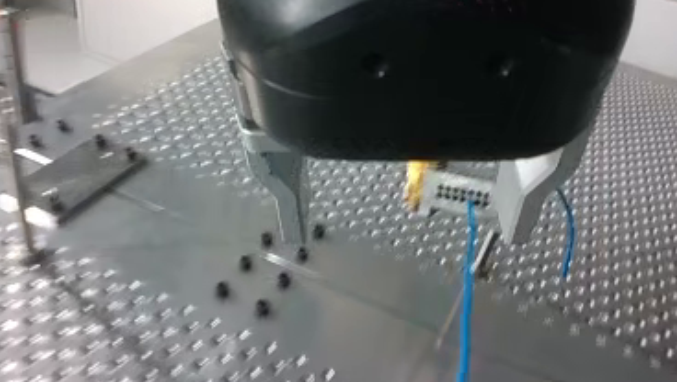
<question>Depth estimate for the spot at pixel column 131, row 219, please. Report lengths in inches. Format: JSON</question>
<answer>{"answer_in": 16.5}</answer>
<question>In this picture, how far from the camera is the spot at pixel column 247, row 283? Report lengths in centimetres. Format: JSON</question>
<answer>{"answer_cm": 38.9}</answer>
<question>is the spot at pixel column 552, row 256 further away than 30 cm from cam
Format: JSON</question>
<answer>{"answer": true}</answer>
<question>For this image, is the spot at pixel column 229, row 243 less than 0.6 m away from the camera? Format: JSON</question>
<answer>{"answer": true}</answer>
